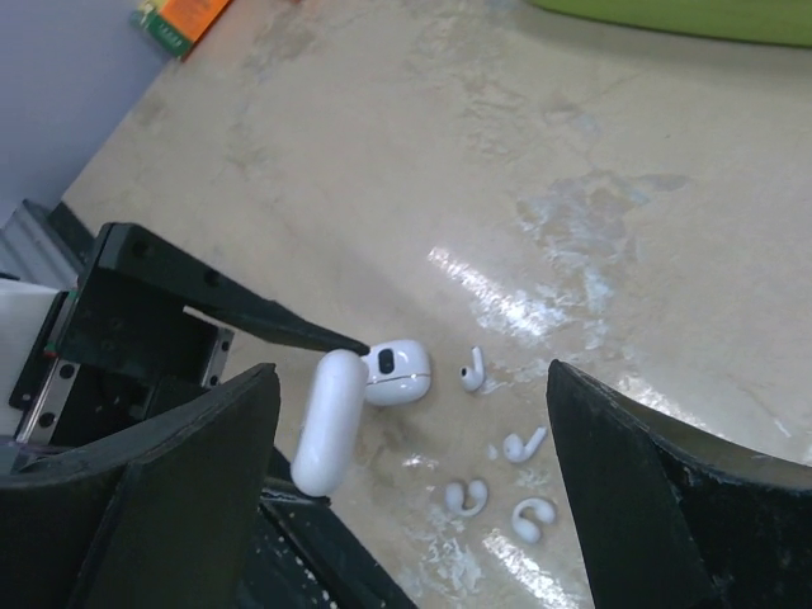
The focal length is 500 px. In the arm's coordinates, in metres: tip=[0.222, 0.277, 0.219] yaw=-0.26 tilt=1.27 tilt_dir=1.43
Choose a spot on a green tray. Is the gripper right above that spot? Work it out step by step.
Green tray: at (779, 22)
Going straight down, the gripper lands at: (523, 441)
Error right in the image ≈ 0.189 m
Error up in the image ≈ 0.250 m
Image right, in the arm's axes = (cos(yaw), sin(yaw)) = (cos(-0.26), sin(-0.26)) = (0.966, -0.257)
Image up, in the arm's axes = (-sin(yaw), cos(yaw)) = (0.257, 0.966)
Move = error right × image right + error up × image up = 0.189 × (0.966, -0.257) + 0.250 × (0.257, 0.966) = (0.247, 0.193) m
Goal = tip + move = (0.222, 0.277) + (0.247, 0.193) = (0.469, 0.470) m
Length of the move = √(0.247² + 0.193²) = 0.313 m
Lined up (within 0.02 m)? 0.313 ≥ 0.02, so no
